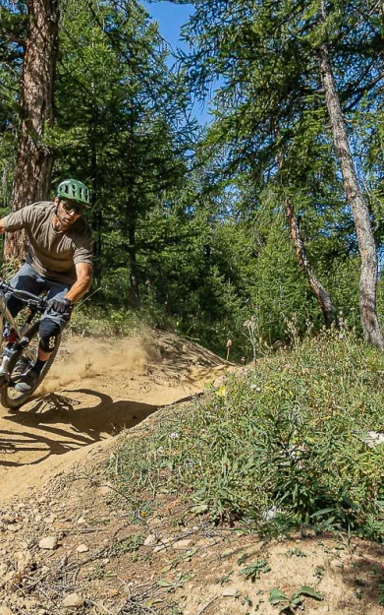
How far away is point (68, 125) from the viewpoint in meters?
15.8

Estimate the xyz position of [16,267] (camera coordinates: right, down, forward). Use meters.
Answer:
(-2.86, -0.67, 9.84)

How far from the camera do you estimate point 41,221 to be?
261 inches

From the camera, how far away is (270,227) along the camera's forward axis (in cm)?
1317

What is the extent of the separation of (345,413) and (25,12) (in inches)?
388

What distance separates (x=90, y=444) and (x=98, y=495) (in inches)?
78.9

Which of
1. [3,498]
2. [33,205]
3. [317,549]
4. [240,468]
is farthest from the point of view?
[33,205]

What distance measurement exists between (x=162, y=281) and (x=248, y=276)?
6.83 meters

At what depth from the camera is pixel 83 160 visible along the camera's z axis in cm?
1603

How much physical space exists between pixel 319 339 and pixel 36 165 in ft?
18.4

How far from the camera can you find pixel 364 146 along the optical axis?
1161 centimetres

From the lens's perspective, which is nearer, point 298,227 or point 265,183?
point 265,183

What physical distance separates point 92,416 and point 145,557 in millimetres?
4069

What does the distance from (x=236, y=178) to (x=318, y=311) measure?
11261 mm

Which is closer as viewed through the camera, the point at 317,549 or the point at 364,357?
the point at 317,549

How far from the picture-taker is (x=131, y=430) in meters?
5.90

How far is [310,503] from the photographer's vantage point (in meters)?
3.91

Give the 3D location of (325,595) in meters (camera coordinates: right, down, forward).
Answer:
(0.71, 1.53, 3.23)

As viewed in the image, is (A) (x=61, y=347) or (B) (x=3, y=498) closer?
(B) (x=3, y=498)

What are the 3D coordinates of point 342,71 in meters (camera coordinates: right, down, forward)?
(3.10, -4.87, 12.08)

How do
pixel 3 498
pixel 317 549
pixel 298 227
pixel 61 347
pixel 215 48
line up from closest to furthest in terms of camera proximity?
pixel 317 549 < pixel 3 498 < pixel 61 347 < pixel 215 48 < pixel 298 227

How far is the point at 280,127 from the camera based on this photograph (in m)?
12.3

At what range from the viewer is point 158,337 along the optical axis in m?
11.2
